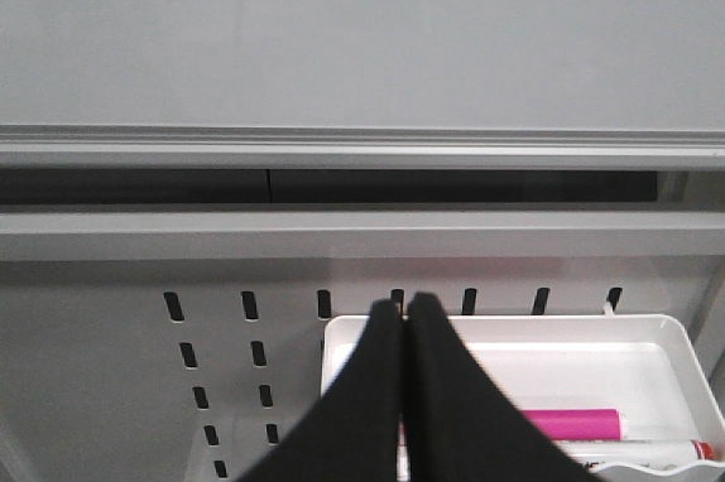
In the tool frame, the pink marker near 575,423 is offset from the fingertips by eight centimetres right, fifteen centimetres down and fifteen centimetres forward.
In the tool frame, the white tray near 690,371 is offset from the fingertips by fifteen centimetres right, fifteen centimetres down and eighteen centimetres forward.
